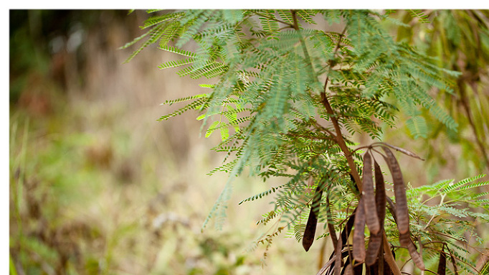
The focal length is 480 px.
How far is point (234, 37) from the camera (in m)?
0.627
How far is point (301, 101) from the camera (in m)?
0.623
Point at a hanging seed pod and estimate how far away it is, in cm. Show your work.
Position in the image: (380, 214)
Opposite edges: (373, 263), (376, 161)
Span in the image = sqrt((376 - 373)**2 + (263 - 161)**2) = 102 px
Real span ~ 12.9 cm
Distance from the camera = focal length * real span / span in the image = 480 * 12.9 / 102 = 60.7 cm
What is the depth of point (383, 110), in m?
0.698
